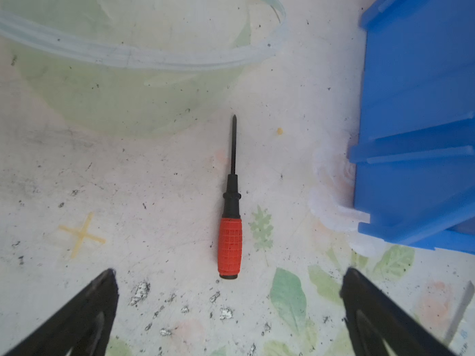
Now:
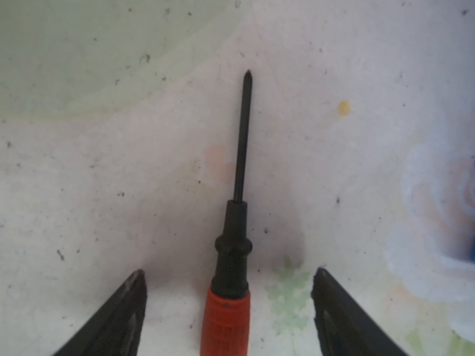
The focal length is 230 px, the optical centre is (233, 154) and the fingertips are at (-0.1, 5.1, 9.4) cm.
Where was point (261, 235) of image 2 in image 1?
[244, 194]
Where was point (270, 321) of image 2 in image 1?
[252, 243]
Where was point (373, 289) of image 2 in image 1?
[305, 224]
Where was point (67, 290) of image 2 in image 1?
[146, 225]
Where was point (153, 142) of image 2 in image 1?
[191, 148]
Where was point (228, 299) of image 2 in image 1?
[232, 220]
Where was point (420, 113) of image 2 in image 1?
[316, 133]
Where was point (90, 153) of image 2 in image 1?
[161, 154]
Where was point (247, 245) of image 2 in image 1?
[238, 194]
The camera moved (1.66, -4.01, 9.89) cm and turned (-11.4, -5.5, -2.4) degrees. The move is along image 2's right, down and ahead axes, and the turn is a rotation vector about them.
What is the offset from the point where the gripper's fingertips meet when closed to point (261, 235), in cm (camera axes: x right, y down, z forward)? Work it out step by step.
Same point in image 1: (244, 194)
Lens distortion: small
With the camera's turn undone = (244, 194) rotated by (11.4, 5.5, 2.4) degrees = (265, 149)
Shift in y = 149 - 235 = -86 px
Pixels from centre = 149 - 154 = -5 px
Depth = (focal length · move down - pixels from centre · move ahead) / shift = (230 · (-4.01) - (-5) · 9.89) / (-86) = (-922.3 - (-49.45)) / (-86) = -872.85 / (-86) = 10.1 cm
Right of the camera ≈ 1.2 cm
Down from the camera ≈ 3.3 cm
From the fingertips = (right, down, depth) - fingertips = (1.2, 3.3, 10.1) - (-0.1, 5.1, 9.4) = (1.3, -1.8, 0.7) cm
Is that point where the fingertips would close? maybe
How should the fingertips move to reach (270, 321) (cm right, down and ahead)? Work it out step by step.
Same point in image 1: (252, 243)
Lens distortion: small
With the camera's turn undone = (252, 243) rotated by (11.4, 5.5, 2.4) degrees = (270, 195)
Shift in y = 195 - 321 = -126 px
Pixels from centre = 195 - 154 = 41 px
Depth = (focal length · move down - pixels from centre · move ahead) / shift = (230 · (-4.01) - 41 · 9.89) / (-126) = (-922.3 - 405.49) / (-126) = -1327.79 / (-126) = 10.5 cm
Right of the camera ≈ 1.7 cm
Down from the camera ≈ 7.1 cm
From the fingertips = (right, down, depth) - fingertips = (1.7, 7.1, 10.5) - (-0.1, 5.1, 9.4) = (1.8, 2.0, 1.1) cm
Is that point where the fingertips would close? no
